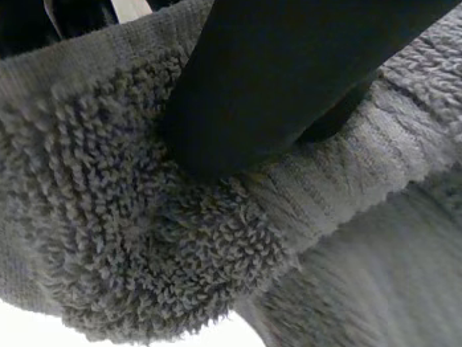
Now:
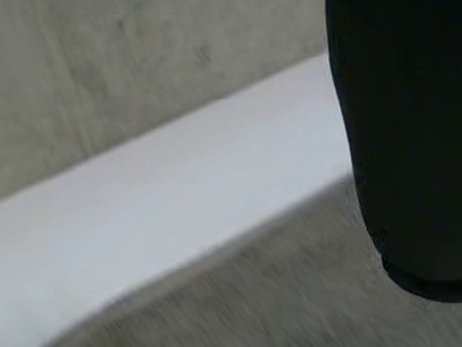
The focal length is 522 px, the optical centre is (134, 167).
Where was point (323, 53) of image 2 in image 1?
out of view
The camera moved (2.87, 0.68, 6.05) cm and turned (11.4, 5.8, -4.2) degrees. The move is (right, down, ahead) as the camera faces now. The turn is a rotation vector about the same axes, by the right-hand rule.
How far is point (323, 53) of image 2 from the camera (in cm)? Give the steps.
Same point in image 1: out of view, so can't triangulate
Depth by eye ~ 84.7 cm
